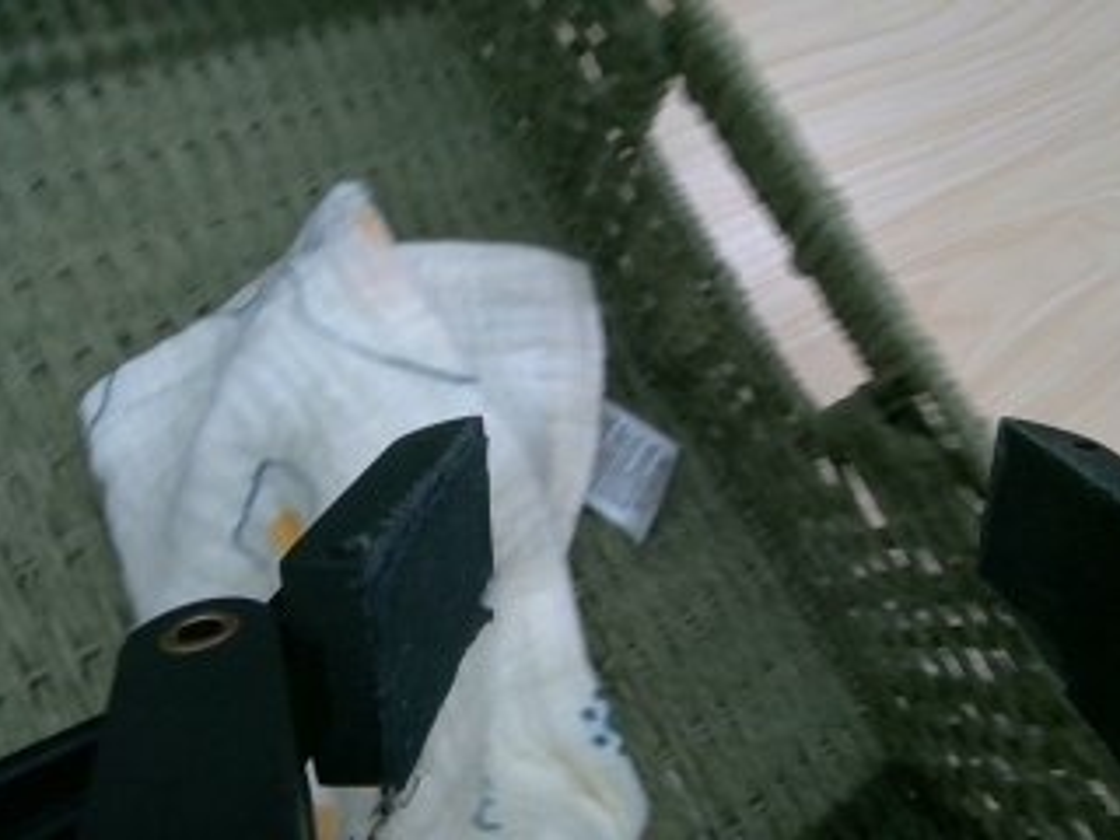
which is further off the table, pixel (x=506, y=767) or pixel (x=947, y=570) Pixel (x=947, y=570).
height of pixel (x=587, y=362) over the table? 32 mm.
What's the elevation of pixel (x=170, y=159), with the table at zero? 0 mm.
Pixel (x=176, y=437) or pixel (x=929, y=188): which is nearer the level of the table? Pixel (x=929, y=188).
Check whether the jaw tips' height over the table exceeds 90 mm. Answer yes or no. Yes.
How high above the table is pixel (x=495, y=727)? 41 mm.
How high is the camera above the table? 229 mm.
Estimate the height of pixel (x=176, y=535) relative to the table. 39 mm.
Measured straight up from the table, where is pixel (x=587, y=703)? 41 mm.
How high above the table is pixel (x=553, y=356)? 34 mm.
